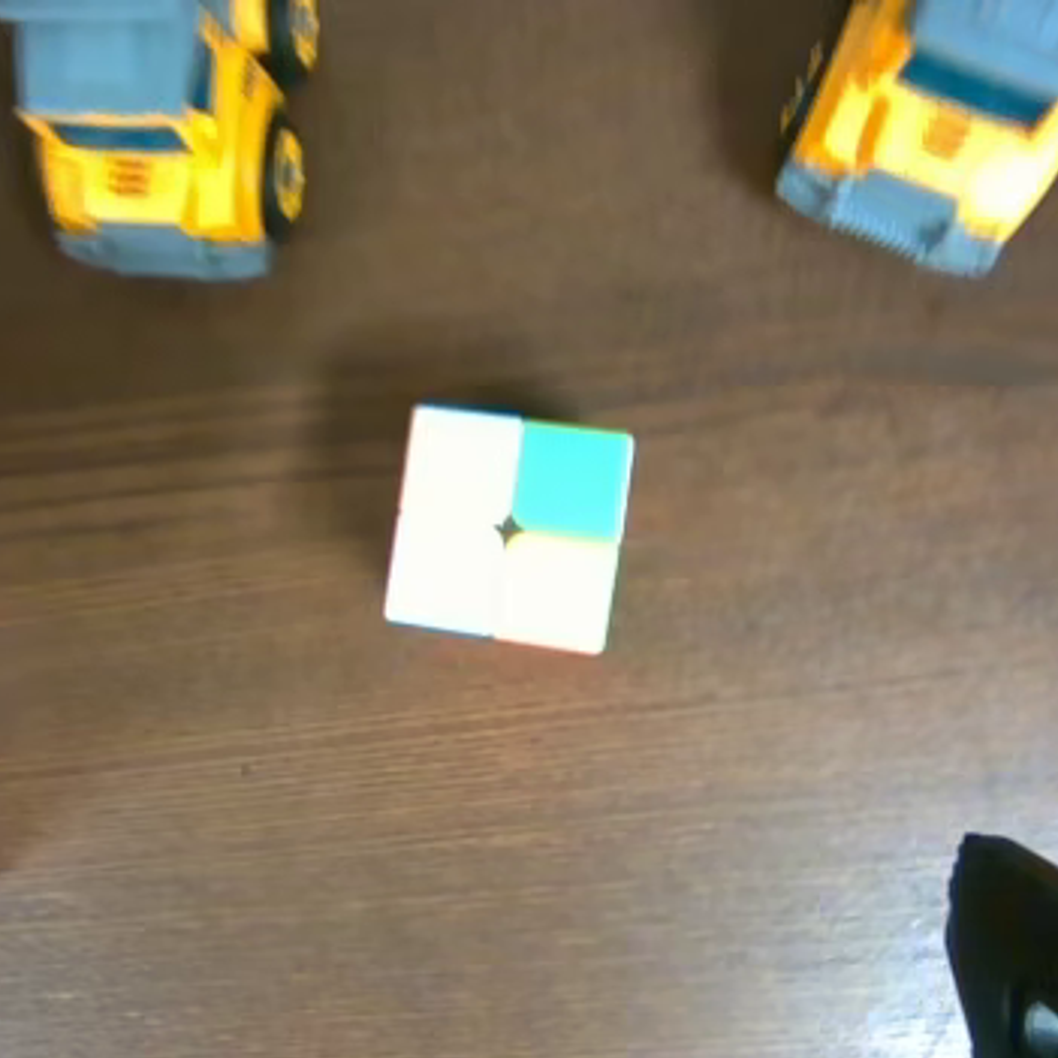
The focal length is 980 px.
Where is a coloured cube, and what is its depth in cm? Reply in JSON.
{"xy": [516, 483], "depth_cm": 21.9}
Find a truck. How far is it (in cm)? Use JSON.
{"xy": [155, 76], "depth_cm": 21.5}
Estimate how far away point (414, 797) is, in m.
0.27
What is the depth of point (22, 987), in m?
0.28
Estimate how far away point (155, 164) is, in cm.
23.4
